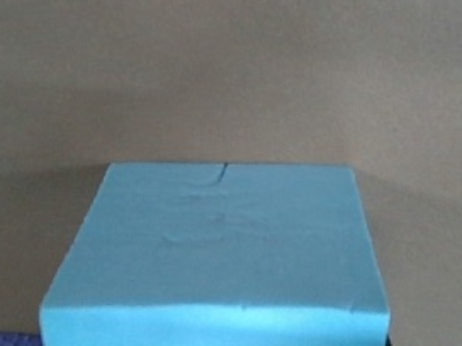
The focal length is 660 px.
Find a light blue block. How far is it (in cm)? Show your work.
Pixel: (216, 307)
Edge pixels: (41, 329), (386, 329)
Apparent span = 386 - 41 = 345 px
True span: about 6.2 cm
Distance from the camera = focal length * true span / apparent span = 660 * 6.2 / 345 = 11.9 cm
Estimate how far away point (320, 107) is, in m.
0.160
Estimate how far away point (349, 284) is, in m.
0.124
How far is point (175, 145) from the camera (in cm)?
16.2
